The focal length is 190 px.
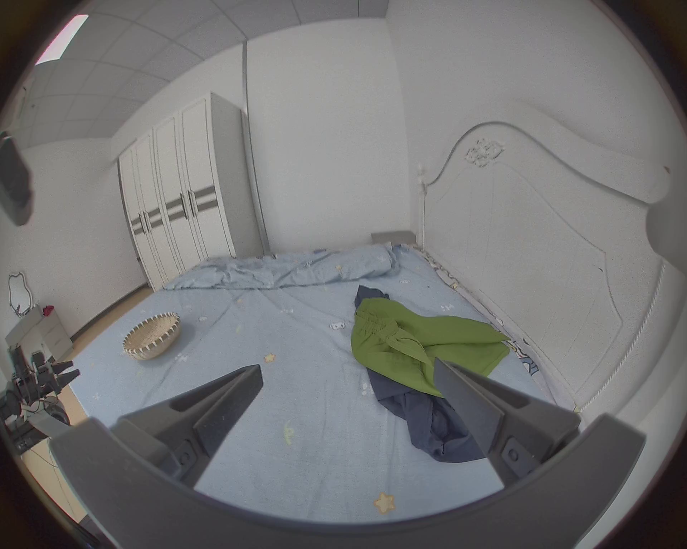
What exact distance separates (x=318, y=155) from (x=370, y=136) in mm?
524

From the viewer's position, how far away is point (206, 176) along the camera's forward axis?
1.205 meters

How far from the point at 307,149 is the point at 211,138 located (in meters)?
0.874

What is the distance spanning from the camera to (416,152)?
1.228 meters

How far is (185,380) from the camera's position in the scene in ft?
1.297

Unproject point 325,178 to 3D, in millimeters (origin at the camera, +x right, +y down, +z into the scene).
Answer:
(-173, -929, 1674)

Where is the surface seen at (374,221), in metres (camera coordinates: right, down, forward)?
(0.320, -0.539, 1.807)

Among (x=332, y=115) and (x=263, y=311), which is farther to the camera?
(x=332, y=115)

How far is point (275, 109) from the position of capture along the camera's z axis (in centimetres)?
138.9

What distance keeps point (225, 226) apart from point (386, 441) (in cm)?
170.7

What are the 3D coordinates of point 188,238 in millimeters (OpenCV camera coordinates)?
(-1465, -346, 1425)

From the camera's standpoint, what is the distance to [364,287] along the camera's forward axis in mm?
729

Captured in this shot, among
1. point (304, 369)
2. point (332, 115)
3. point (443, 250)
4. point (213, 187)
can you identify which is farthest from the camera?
point (332, 115)

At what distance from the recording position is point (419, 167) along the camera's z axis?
111.9 centimetres

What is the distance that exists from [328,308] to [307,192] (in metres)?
1.425

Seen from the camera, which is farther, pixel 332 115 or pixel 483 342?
pixel 332 115

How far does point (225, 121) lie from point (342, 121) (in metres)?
1.079

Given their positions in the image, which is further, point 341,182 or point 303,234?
point 303,234

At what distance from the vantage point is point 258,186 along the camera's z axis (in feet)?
5.601

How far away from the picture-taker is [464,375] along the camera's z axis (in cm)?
6.7

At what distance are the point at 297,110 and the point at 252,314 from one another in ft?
6.175

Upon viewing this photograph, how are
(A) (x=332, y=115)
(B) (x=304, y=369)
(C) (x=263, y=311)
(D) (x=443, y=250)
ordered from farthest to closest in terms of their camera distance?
(A) (x=332, y=115), (D) (x=443, y=250), (C) (x=263, y=311), (B) (x=304, y=369)

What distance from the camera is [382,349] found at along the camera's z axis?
41.3cm
